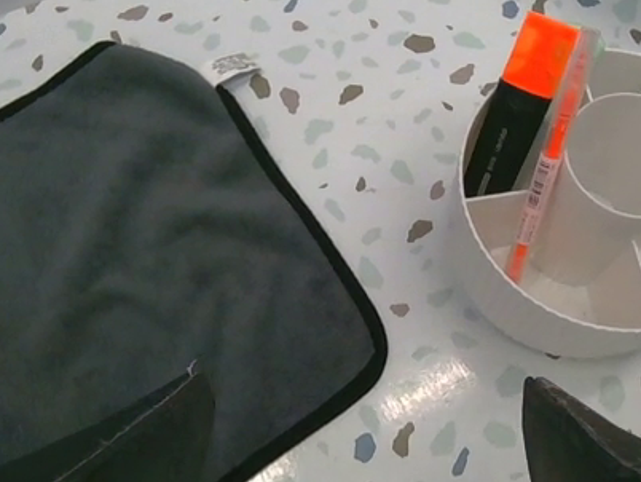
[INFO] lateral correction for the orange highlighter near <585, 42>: right
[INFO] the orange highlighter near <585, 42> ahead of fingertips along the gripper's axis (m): 0.173
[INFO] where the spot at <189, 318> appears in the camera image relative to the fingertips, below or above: above
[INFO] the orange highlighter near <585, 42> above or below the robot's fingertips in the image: above
